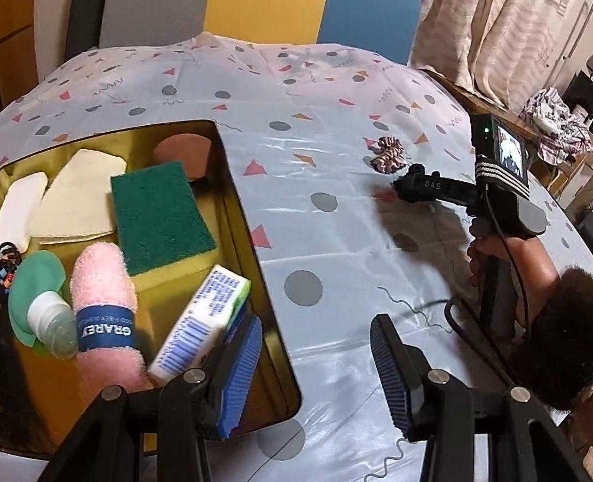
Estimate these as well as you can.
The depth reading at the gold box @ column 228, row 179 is 221 mm.
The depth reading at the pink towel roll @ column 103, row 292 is 143 mm.
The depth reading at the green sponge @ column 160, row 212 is 201 mm.
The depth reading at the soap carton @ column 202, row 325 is 134 mm.
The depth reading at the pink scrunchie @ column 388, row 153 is 375 mm.
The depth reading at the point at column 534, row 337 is 176 mm.
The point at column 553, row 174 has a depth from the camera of 1422 mm.
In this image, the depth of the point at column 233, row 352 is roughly 92 mm.
